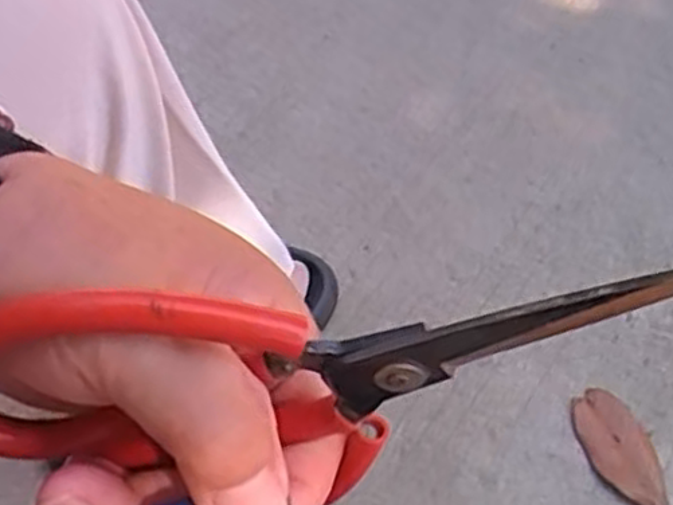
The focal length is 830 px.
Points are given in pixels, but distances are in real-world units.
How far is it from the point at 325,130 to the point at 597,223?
309mm

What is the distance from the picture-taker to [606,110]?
92.8cm

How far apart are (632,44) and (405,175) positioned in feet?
1.158

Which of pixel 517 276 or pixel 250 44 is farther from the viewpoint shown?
pixel 250 44

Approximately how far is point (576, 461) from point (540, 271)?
0.191 m

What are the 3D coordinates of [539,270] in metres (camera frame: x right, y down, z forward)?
(0.206, 0.018, 0.829)

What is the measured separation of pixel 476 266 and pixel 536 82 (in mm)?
270

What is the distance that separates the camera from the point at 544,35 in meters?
0.992

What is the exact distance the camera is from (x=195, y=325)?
0.614 feet

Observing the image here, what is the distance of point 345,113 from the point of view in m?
0.922

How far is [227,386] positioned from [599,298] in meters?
0.082

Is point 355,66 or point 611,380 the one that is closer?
point 611,380

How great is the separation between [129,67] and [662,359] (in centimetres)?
59.3

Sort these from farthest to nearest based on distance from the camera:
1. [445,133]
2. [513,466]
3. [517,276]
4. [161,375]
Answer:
[445,133]
[517,276]
[513,466]
[161,375]

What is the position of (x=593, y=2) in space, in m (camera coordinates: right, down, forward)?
(0.332, -0.324, 1.024)

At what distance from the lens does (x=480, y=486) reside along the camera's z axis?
0.720 m

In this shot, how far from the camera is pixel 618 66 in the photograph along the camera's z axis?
3.161 feet

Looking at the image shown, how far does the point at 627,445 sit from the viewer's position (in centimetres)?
72.9

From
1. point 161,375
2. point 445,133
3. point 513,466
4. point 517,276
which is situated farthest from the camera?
point 445,133

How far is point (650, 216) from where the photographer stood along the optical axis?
84.5 centimetres

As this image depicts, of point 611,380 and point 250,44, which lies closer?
point 611,380

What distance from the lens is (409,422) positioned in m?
0.747

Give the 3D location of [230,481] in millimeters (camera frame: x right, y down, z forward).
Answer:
(-23, 50, 192)
